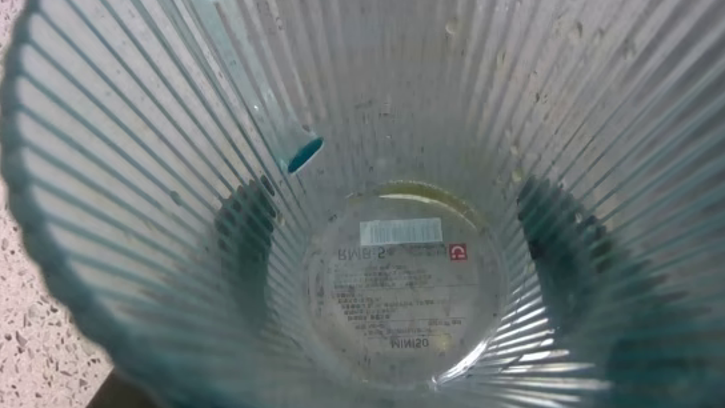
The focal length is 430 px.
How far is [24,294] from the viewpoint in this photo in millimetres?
175

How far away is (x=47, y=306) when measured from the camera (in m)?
0.17

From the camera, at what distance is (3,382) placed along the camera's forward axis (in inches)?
6.86

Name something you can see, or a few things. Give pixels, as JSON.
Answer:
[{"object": "cup", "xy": [397, 295]}]

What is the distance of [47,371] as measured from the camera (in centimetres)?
17.2
